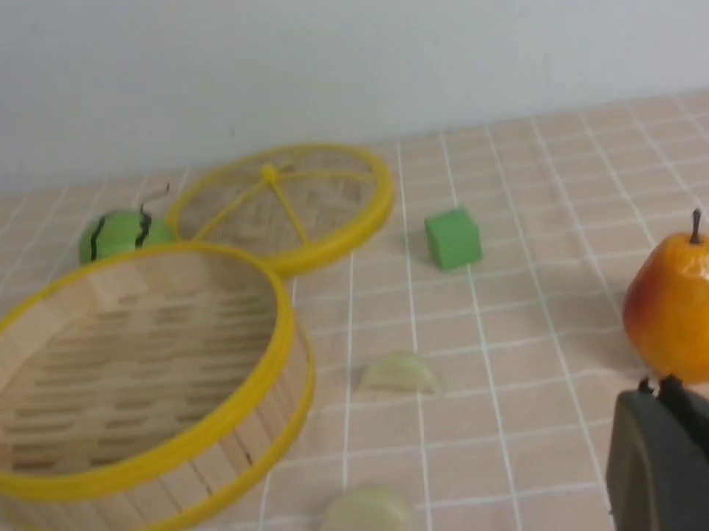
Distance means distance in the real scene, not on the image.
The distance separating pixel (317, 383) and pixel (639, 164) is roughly 0.357 m.
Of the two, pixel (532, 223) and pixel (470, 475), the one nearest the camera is pixel (470, 475).
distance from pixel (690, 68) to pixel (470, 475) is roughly 0.516 m
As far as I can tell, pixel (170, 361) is 0.481 m from the camera.
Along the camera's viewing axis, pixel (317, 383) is 0.471 m out.
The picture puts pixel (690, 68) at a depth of 0.676 m.
